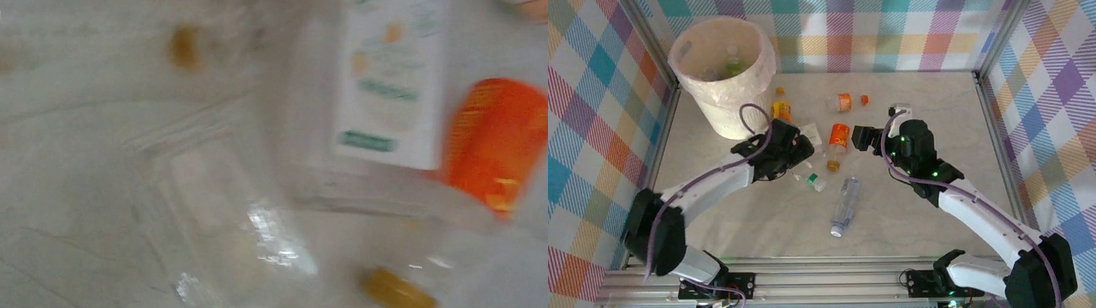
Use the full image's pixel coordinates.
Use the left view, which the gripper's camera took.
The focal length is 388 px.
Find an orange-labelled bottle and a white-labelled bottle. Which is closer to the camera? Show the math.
Orange-labelled bottle: at (495, 142), depth ≈ 21.0 cm
White-labelled bottle: at (387, 72), depth ≈ 18.0 cm
Comparison: 18.0 < 21.0
Closer to the camera: white-labelled bottle
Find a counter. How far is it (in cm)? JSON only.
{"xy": [63, 209], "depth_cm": 17.0}
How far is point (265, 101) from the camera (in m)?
0.210
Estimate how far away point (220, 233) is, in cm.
20.1
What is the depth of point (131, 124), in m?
0.181
